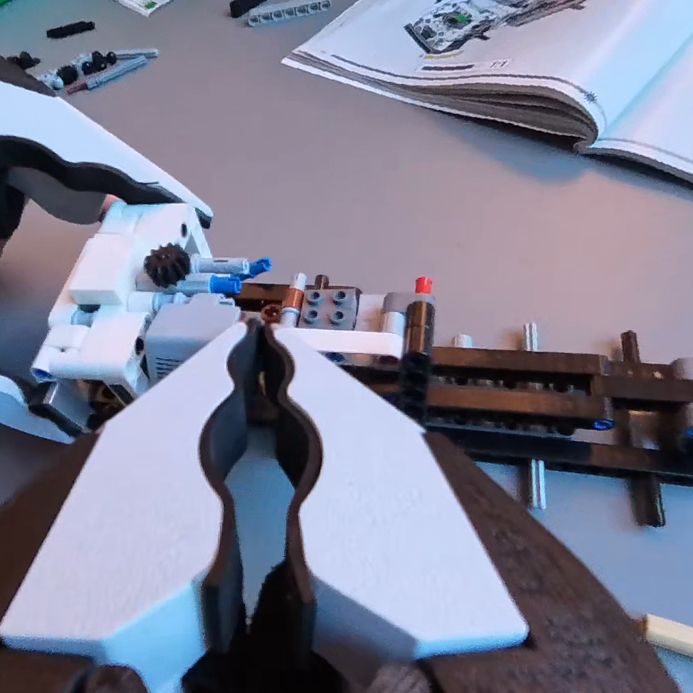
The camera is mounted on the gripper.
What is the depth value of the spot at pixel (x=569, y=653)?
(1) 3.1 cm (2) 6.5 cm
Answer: 2
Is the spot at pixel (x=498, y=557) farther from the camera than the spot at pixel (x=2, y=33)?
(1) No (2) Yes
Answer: 1
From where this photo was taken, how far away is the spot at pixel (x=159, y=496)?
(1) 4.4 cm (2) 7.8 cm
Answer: 2
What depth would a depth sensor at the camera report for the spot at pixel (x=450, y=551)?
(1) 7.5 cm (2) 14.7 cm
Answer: 1
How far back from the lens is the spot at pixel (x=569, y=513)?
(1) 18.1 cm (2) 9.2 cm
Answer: 1
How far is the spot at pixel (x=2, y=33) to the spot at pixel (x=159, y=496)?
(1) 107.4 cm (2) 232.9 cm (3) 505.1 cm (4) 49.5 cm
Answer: 4
